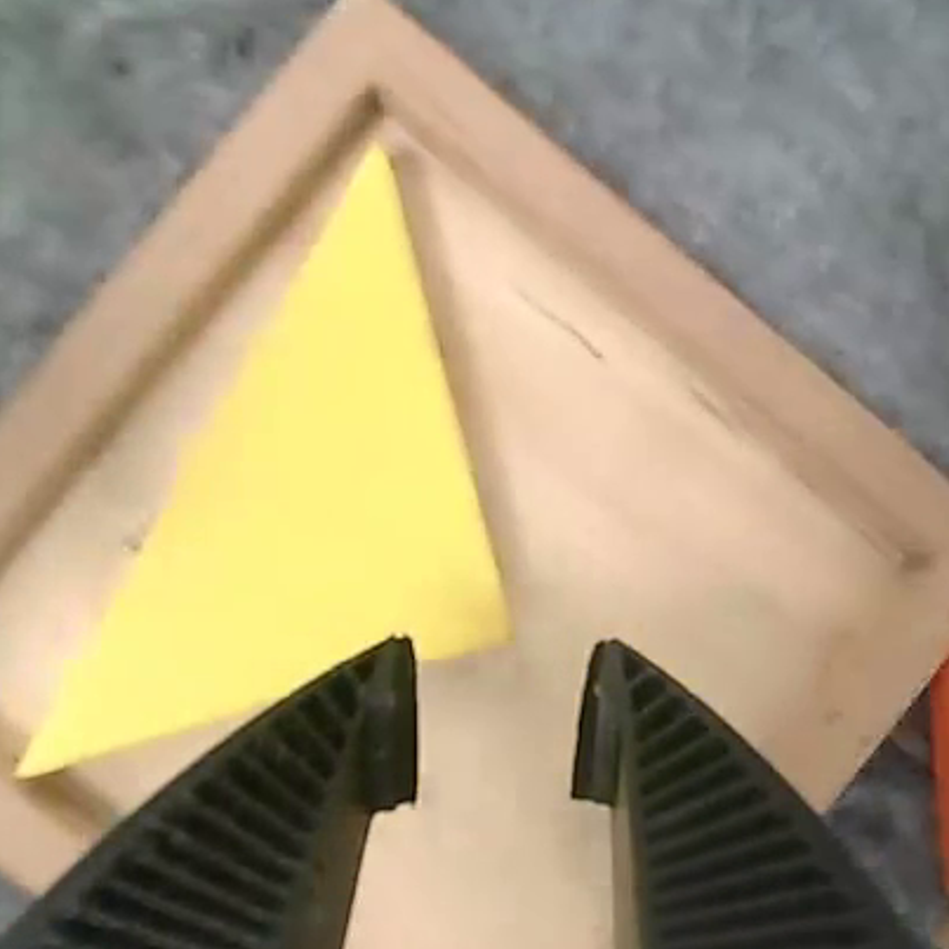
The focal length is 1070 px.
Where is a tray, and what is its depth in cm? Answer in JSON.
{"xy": [104, 356], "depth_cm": 14.6}
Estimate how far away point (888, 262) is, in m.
0.16
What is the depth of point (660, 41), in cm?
15.8
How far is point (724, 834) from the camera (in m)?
0.09
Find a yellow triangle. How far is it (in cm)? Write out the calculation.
Pixel: (316, 512)
Edge pixels: (184, 452), (507, 627)
Span in the image = √((507 - 184)² + (627 - 452)²) = 367 px
True span ≈ 5.2 cm
Distance from the camera = focal length · true span / span in the image = 1070 · 5.2 / 367 = 15.2 cm
